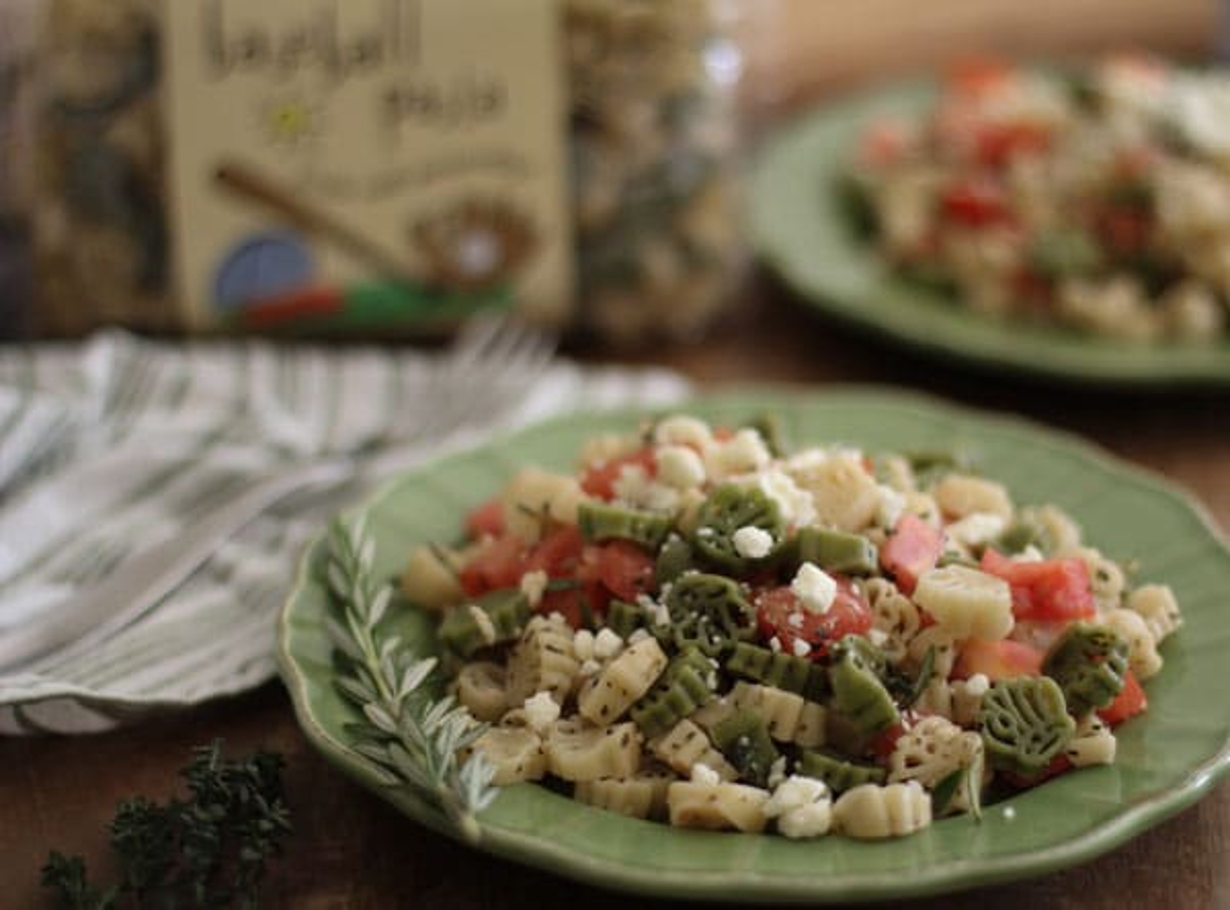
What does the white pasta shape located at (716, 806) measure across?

10 mm

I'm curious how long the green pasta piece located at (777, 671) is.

23 mm

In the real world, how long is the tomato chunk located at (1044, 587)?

29 mm

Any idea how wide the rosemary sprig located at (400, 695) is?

23 mm

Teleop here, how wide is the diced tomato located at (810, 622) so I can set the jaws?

20 mm

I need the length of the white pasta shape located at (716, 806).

21 mm

